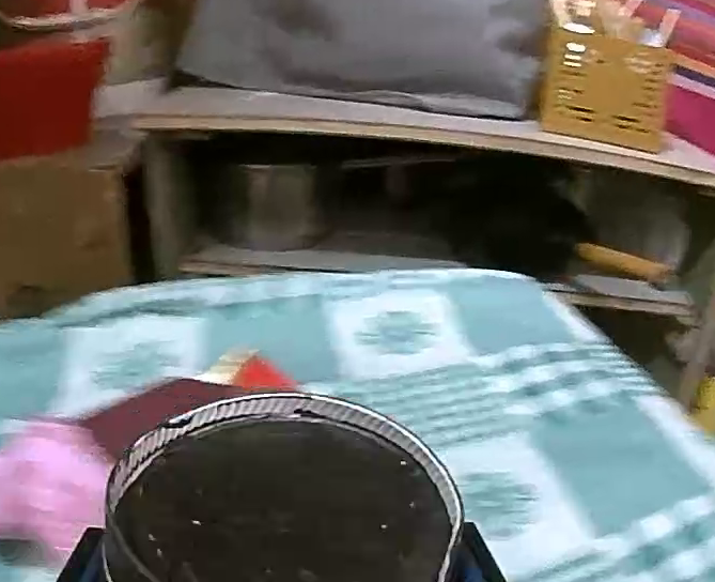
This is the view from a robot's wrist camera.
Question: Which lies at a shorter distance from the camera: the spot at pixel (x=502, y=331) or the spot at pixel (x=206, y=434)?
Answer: spot at pixel (x=206, y=434)

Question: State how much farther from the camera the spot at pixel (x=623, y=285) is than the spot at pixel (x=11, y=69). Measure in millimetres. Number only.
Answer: 218

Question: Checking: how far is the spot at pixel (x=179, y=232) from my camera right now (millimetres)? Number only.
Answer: 813

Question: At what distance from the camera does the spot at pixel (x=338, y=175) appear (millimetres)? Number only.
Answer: 920

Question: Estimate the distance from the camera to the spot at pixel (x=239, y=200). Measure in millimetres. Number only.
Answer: 864

